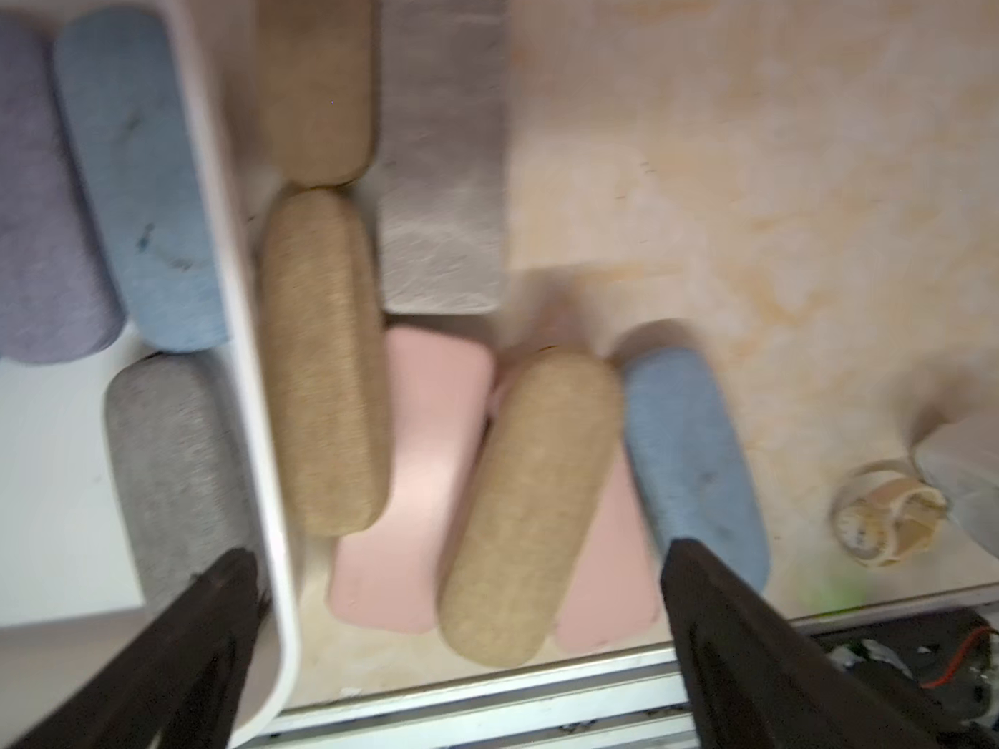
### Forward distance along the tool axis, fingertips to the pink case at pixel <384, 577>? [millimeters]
Estimated 119 mm.

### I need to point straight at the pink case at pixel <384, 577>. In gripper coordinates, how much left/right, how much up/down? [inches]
Move the gripper 1.7 in left and 6.2 in down.

